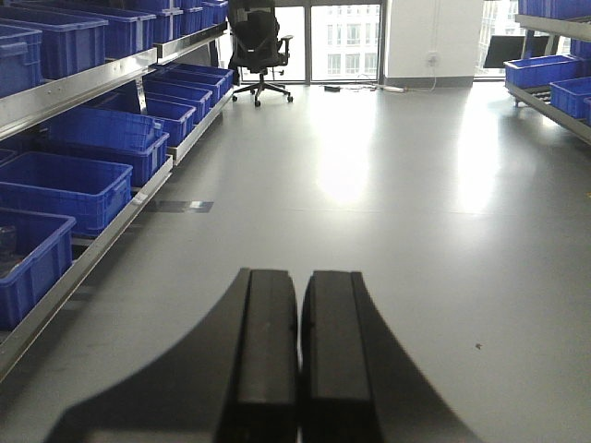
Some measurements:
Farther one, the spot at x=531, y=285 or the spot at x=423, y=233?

The spot at x=423, y=233

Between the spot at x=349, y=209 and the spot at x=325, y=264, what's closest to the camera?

The spot at x=325, y=264

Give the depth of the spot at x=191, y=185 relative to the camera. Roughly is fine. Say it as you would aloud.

Two hundred fifty-nine centimetres

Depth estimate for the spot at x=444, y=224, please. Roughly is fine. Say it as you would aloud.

Two hundred nine centimetres

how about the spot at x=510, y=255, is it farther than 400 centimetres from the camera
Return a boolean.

False

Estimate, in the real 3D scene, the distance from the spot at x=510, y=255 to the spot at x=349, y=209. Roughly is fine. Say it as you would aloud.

Seventy-three centimetres

